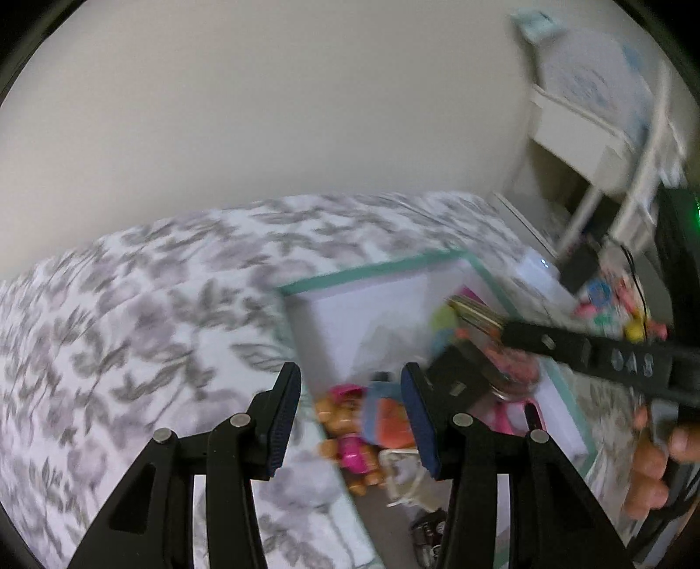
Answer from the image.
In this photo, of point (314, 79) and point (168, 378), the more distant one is point (314, 79).
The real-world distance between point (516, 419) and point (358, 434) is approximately 16.2 centimetres.
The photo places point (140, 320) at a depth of 21.4 centimetres.
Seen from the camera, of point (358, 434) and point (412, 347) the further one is point (412, 347).
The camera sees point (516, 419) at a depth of 19.9 centimetres.
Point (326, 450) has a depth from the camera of 13.7 centimetres.
